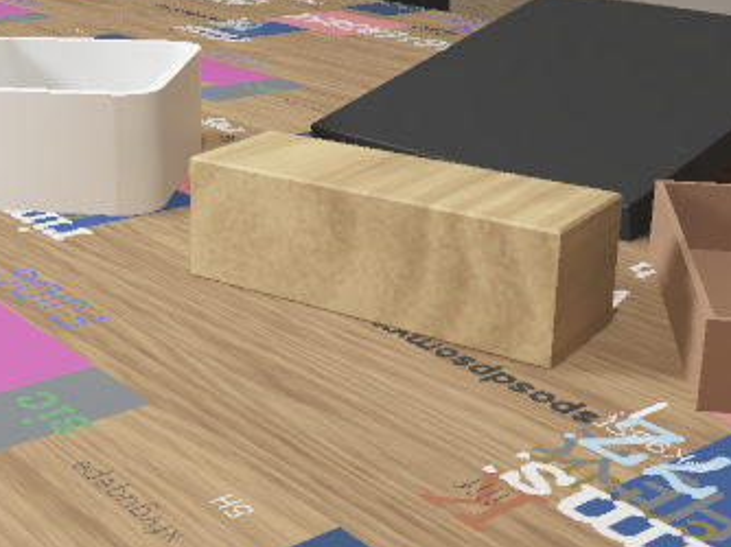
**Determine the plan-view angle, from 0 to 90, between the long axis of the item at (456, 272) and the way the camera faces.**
About 59 degrees.

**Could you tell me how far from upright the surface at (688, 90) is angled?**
About 76 degrees.

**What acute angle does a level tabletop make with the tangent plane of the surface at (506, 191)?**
About 0 degrees.

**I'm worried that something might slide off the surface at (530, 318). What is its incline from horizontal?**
About 90 degrees.

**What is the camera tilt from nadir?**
About 70 degrees.

